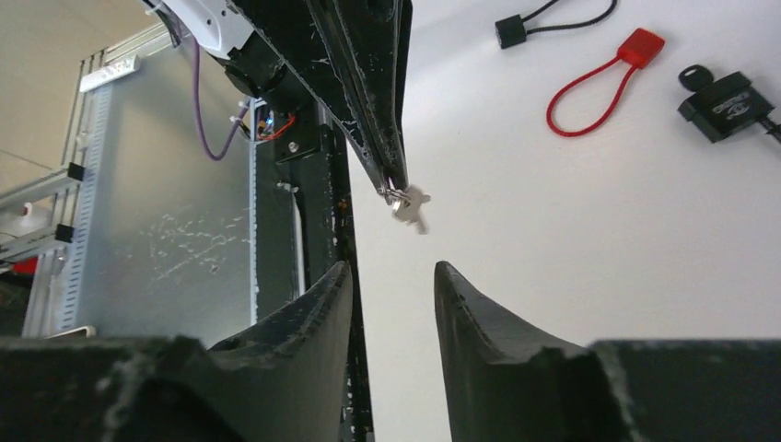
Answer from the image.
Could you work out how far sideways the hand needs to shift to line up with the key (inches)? 0.3 inches to the right
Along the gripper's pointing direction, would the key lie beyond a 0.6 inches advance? Yep
